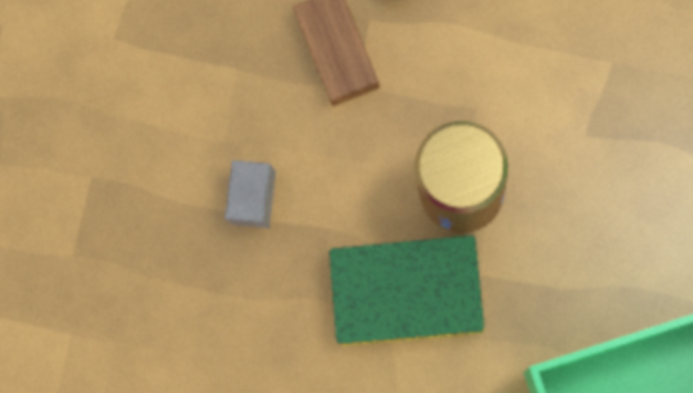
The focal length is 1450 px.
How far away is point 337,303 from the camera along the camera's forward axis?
110.1 centimetres

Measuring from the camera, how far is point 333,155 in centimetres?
114.8

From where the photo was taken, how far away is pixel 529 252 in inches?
44.26

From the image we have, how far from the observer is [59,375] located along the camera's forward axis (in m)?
1.141

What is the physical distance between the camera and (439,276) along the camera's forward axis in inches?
43.20

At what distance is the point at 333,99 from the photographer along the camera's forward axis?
3.713ft

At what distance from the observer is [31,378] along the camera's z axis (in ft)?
3.747
